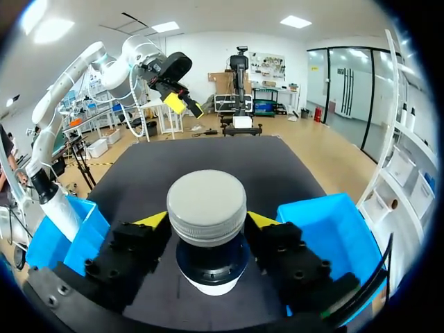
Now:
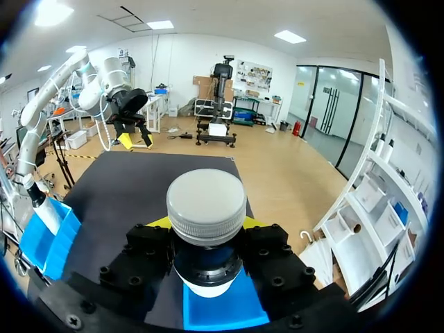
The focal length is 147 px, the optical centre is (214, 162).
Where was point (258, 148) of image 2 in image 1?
[285, 136]
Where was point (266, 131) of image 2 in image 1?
[288, 120]
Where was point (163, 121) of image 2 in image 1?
[184, 121]
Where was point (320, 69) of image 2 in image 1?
[330, 51]
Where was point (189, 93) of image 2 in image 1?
[206, 90]
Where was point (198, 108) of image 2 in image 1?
[218, 104]
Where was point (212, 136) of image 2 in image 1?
[238, 129]
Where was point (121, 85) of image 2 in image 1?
[156, 54]
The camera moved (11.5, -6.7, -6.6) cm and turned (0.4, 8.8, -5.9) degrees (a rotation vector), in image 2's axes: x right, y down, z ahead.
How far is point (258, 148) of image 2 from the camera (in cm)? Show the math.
In image 1: (285, 136)
Lens distortion: too large to triangulate
Depth: about 272.9 cm
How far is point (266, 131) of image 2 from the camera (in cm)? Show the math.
In image 1: (288, 120)
Lens distortion: too large to triangulate
Depth: about 365.0 cm
